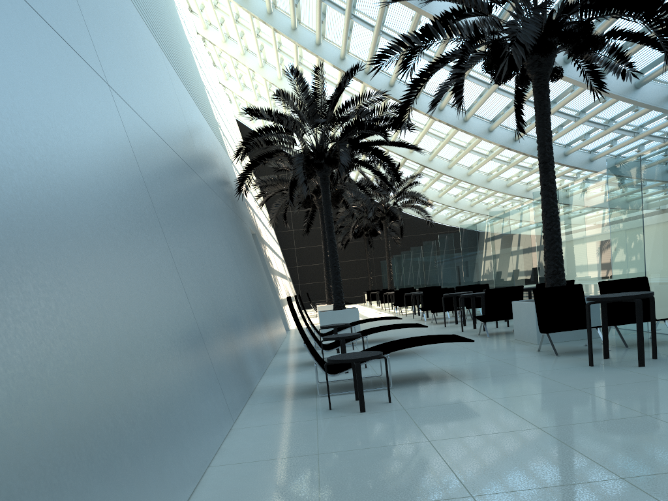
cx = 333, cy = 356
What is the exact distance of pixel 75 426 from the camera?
2397mm

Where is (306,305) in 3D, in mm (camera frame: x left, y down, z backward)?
(1914, -3502, -39267)

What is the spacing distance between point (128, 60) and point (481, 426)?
5602mm

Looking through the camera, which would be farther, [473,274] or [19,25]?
[473,274]

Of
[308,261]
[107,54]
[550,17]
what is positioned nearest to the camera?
[107,54]

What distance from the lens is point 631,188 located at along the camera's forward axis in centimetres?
846

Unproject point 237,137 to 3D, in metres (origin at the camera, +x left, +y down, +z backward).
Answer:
(5.15, -11.68, -30.43)

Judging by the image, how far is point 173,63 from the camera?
1119cm

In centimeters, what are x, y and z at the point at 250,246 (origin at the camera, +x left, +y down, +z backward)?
(214, -283, -1460)

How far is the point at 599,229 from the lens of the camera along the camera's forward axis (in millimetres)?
9836

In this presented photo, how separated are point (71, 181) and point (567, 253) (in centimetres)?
995

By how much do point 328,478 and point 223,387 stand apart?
2273 millimetres

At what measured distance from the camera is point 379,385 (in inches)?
265

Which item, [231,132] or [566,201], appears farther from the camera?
[231,132]

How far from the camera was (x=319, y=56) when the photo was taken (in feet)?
64.4

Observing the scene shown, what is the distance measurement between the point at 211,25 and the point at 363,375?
23766 mm

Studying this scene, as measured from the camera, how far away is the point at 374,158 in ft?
50.4

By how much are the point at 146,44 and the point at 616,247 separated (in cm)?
759

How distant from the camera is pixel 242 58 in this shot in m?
25.3

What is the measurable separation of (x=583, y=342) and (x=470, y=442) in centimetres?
518

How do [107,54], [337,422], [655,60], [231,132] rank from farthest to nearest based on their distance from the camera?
[231,132] → [655,60] → [107,54] → [337,422]

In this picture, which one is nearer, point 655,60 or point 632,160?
point 632,160

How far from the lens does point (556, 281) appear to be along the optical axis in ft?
29.6
